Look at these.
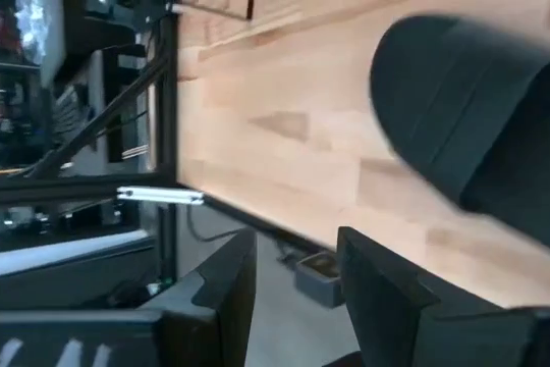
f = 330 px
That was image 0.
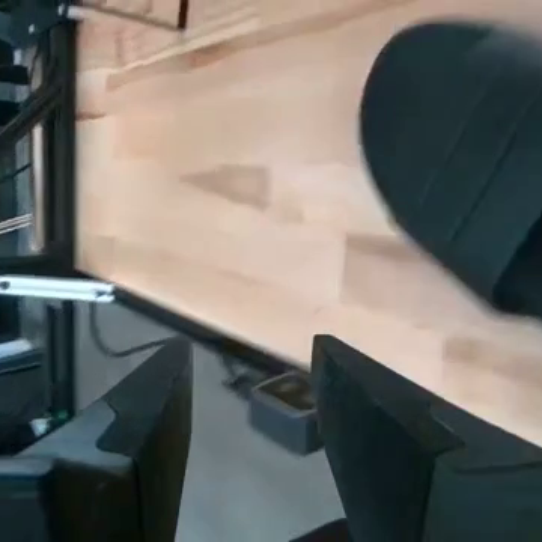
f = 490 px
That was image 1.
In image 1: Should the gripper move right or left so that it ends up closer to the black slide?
right
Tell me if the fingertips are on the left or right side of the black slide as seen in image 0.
left
